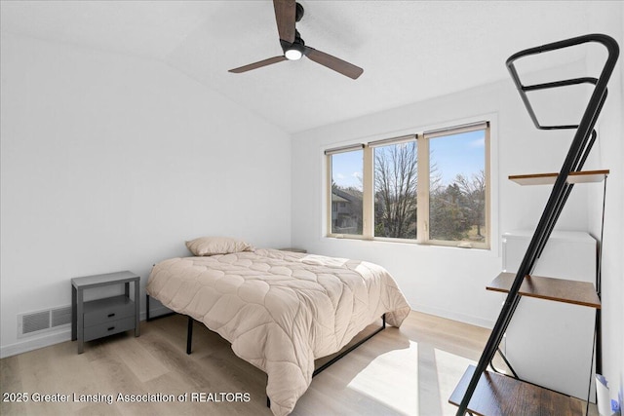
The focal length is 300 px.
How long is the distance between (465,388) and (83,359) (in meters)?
2.84

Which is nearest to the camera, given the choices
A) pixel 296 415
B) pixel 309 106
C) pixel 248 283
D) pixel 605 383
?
pixel 605 383

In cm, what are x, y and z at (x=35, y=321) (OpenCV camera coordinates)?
(-247, 102, 268)

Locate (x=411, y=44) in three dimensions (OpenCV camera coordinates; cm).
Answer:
(87, -142, 261)

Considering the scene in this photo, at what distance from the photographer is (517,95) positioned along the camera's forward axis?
9.21ft

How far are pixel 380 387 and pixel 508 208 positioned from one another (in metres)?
2.04

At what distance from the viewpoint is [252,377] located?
2.19 m

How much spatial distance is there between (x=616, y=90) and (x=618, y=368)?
114 cm

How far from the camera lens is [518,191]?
9.26ft

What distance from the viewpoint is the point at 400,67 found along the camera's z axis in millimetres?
2941

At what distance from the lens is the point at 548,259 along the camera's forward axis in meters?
2.09

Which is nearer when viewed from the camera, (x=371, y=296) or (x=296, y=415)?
(x=296, y=415)

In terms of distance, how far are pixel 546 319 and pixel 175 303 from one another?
113 inches

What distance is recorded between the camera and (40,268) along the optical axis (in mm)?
2730

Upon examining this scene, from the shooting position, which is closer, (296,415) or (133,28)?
(296,415)

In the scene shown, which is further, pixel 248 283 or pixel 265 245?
pixel 265 245

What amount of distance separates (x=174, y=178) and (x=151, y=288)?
131 cm

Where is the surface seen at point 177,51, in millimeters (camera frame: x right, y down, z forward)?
(-1475, -1727, 3303)

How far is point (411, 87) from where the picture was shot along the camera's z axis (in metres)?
3.21

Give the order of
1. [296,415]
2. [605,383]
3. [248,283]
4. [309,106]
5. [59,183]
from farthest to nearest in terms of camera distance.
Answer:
[309,106], [59,183], [248,283], [296,415], [605,383]

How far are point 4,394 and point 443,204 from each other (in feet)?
13.3

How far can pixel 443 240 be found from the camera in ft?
11.3

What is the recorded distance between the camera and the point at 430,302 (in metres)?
3.41
